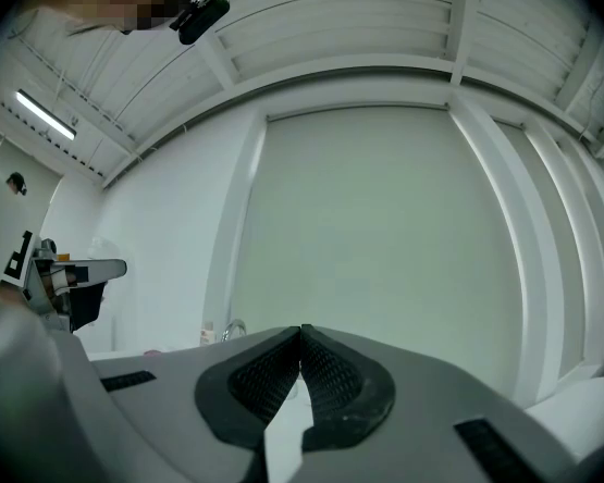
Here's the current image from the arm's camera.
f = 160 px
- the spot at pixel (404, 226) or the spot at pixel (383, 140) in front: spot at pixel (404, 226)
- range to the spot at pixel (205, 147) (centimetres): 108.8
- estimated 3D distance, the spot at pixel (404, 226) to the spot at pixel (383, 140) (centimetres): 59.6
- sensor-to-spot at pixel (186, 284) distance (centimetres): 68.8
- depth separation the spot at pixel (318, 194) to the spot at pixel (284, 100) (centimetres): 24.5
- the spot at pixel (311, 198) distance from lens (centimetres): 84.6
